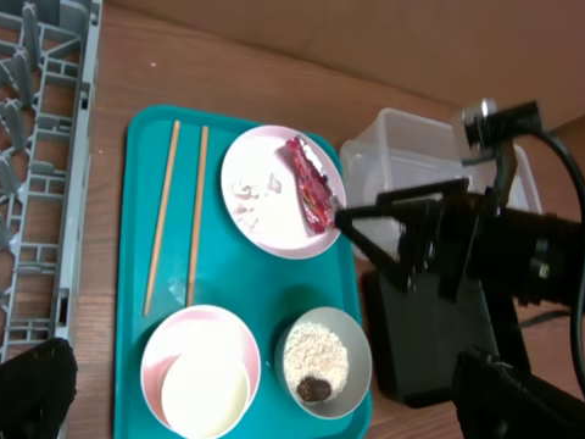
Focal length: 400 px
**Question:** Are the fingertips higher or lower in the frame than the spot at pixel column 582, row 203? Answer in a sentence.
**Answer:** In the frame, the fingertips appear lower than the spot at pixel column 582, row 203.

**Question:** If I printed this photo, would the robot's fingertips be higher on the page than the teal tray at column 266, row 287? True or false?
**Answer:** False.

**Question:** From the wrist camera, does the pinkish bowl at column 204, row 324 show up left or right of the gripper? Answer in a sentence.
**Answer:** Compared with the jaws, the pinkish bowl at column 204, row 324 is off to the left.

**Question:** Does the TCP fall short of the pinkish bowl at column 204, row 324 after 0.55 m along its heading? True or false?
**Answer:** False

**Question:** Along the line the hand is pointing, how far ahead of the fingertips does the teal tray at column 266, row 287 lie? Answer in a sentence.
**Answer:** Projected onto the approach axis, the distance from the fingertips to the teal tray at column 266, row 287 comes to 0.332 m.

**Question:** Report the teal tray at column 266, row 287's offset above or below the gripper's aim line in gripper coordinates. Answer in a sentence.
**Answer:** In the gripper frame, the vertical correction needed to align with the teal tray at column 266, row 287 is 0.216 m down.

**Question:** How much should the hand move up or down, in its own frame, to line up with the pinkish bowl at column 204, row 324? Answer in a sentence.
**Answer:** The up/down move of the end effector in its own frame that lines it up with the pinkish bowl at column 204, row 324 is 0.202 m down.

